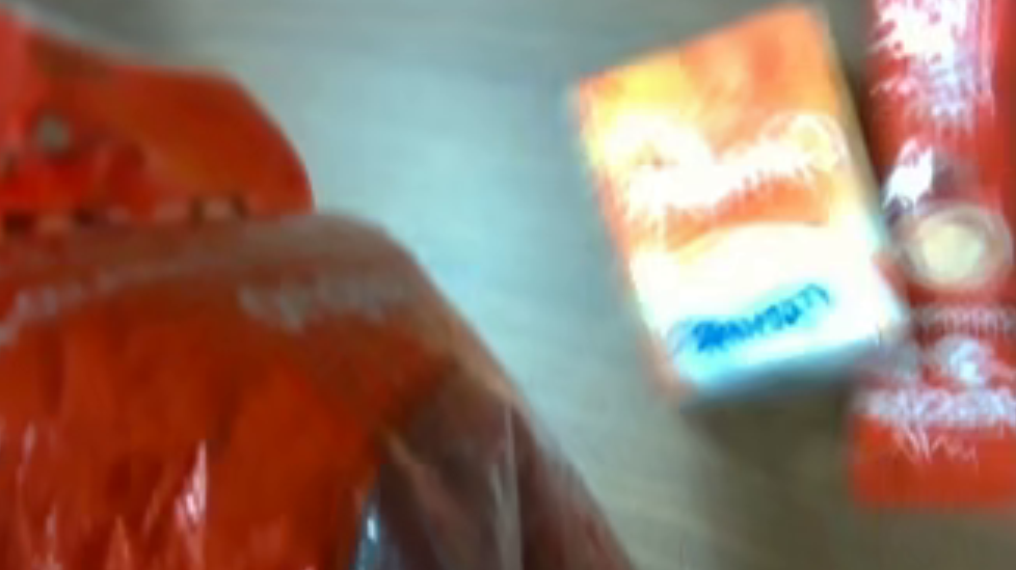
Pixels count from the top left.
real length of the packet at (718, 132)?
Answer: Maybe 0.073 m.
What gripper opening do I need for the packet at (718, 132)?
Answer: I'd put it at 0.051 m.
